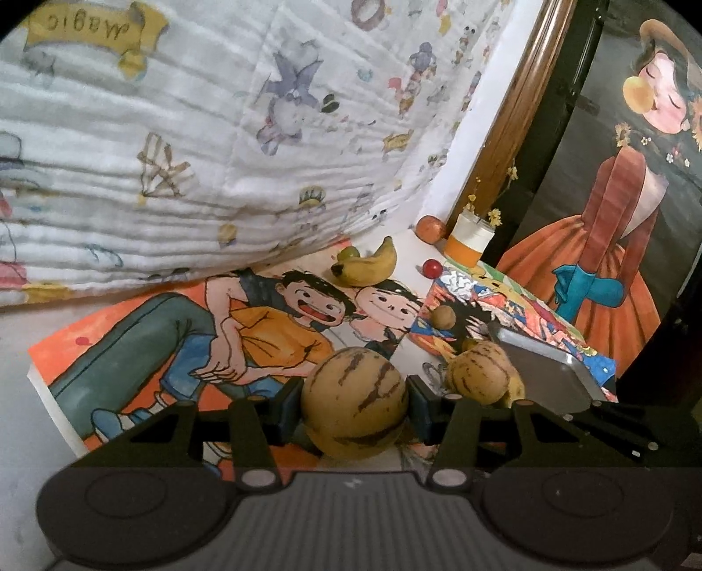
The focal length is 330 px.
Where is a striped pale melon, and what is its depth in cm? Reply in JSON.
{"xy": [354, 395], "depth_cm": 12.1}
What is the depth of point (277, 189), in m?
0.20
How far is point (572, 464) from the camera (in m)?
0.06
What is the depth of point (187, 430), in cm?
7.4
